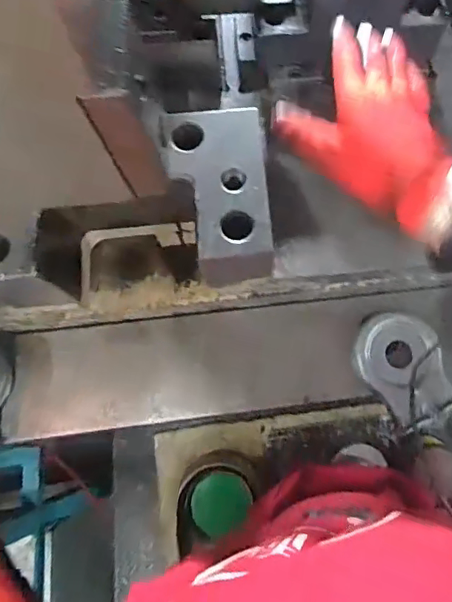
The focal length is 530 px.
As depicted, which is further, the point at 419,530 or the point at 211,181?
the point at 211,181

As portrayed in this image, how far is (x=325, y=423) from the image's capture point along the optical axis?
23.97 inches

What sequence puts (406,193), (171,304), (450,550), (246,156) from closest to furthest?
(450,550) < (406,193) < (246,156) < (171,304)

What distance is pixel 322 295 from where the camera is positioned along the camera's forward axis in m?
0.594

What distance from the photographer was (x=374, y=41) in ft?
1.230

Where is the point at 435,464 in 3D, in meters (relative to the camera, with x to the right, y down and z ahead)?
(0.230, 0.174, 0.589)

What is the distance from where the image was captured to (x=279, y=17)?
1.601 feet

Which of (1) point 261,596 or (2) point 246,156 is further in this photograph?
(2) point 246,156

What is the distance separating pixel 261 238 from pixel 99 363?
0.300 meters

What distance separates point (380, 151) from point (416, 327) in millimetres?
316

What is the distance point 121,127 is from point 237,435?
447 mm

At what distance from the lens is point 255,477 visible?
617 millimetres

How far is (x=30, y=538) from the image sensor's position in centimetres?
99.4

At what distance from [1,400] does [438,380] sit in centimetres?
46.2

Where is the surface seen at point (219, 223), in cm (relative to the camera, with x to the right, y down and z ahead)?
(-0.4, -6.3, 41.4)

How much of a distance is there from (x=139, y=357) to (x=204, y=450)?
0.125 m

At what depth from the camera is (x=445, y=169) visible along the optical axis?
306mm

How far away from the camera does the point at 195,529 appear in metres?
0.577

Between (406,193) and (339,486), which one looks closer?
(406,193)

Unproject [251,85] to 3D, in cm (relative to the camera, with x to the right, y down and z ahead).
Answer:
(2.7, -23.4, 53.8)

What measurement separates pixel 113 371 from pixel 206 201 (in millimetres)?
286

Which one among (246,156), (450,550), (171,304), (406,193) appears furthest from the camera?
(171,304)

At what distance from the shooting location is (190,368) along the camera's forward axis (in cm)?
63.1
